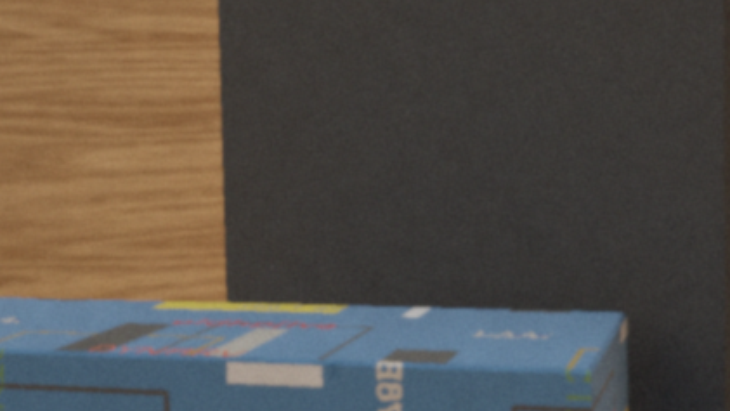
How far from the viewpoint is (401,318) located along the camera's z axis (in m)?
0.292

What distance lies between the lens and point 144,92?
3.173ft

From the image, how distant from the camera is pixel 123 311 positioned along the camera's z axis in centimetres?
31.2

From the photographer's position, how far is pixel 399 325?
283 mm

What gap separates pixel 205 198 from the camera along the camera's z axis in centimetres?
99.5

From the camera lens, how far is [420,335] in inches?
10.65

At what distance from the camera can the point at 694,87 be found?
0.273 metres
